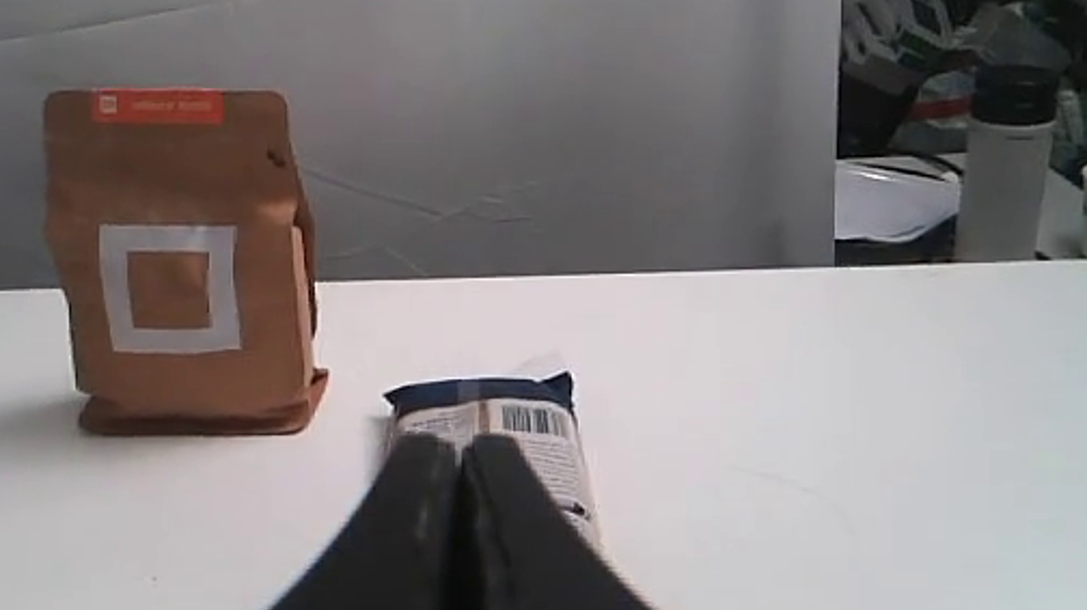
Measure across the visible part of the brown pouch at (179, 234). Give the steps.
True size ≈ 18.6 cm
Edge pixels: (167, 89), (197, 432)
Apparent size = sqrt((197 - 167)^2 + (432 - 89)^2) = 344 px
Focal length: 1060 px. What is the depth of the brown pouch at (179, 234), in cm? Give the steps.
Depth = focal length * true size / apparent size = 1060 * 18.6 / 344 = 57.3 cm
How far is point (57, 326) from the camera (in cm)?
71.2
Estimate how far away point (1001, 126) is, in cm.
119.8
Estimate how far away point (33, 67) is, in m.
0.964
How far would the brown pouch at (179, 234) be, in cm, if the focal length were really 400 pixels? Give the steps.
Depth = focal length * true size / apparent size = 400 * 18.6 / 344 = 21.6 cm
